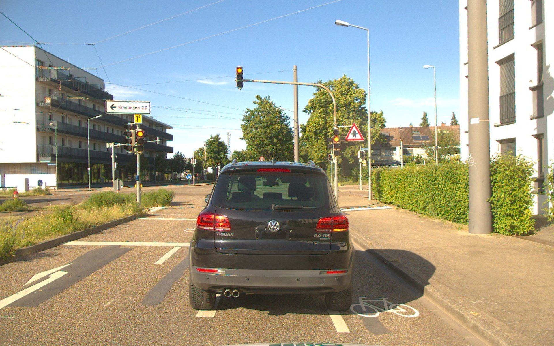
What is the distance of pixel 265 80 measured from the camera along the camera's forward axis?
1969 cm

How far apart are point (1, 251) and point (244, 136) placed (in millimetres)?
60722

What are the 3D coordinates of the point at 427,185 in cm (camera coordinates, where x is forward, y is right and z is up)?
(1509, 473, -46)

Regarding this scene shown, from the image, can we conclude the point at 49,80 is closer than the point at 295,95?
No

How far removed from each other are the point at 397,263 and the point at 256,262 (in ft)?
11.6

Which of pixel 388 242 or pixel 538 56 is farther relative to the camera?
pixel 538 56

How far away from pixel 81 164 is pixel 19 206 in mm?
56319

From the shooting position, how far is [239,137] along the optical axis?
6976 cm

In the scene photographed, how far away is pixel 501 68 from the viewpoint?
58.3 feet

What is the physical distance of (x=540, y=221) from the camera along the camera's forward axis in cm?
1184

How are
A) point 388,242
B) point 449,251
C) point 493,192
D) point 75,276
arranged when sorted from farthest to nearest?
1. point 493,192
2. point 388,242
3. point 449,251
4. point 75,276

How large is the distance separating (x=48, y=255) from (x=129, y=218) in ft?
21.0

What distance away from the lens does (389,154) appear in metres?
71.4

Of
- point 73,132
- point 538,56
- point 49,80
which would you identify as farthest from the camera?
point 73,132

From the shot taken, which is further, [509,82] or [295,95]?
[295,95]

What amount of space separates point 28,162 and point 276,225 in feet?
194

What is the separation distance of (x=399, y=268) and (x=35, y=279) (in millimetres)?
5495

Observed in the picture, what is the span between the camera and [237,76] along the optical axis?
1932 centimetres

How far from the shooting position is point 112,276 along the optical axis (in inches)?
272

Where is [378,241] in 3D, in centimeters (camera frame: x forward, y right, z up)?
(1011, 211, -147)

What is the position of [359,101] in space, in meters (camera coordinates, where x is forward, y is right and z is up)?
(50.53, 8.50, 7.11)

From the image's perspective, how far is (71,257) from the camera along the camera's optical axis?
27.4 ft

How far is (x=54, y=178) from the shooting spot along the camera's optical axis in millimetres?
57224
